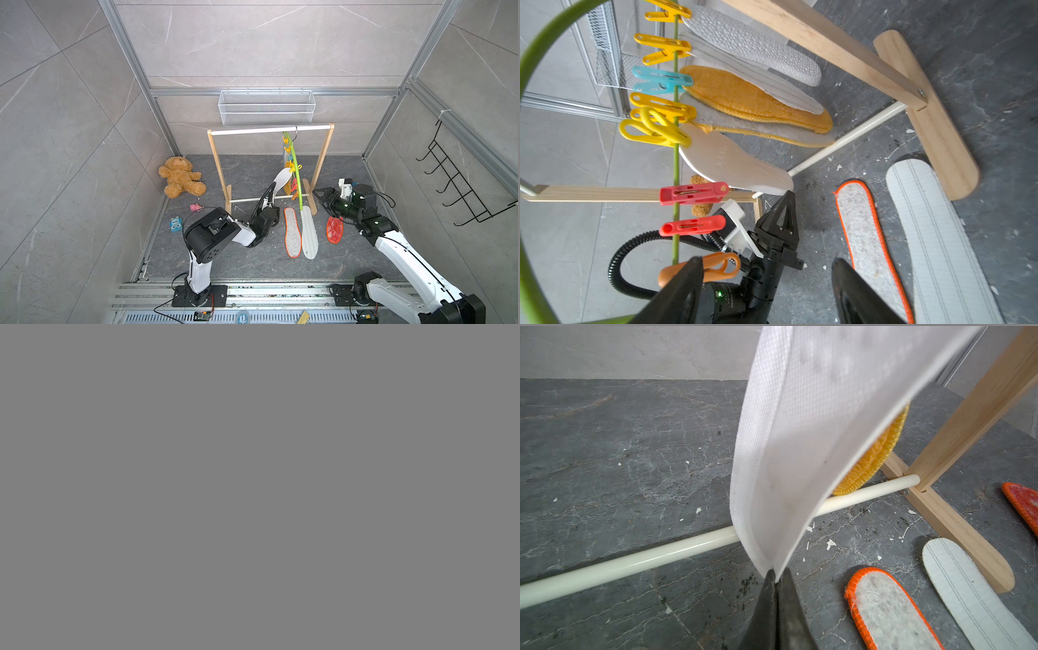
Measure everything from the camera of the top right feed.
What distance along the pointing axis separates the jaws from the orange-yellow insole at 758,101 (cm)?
Approx. 18.6 centimetres.
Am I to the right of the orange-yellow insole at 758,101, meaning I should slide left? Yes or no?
Yes
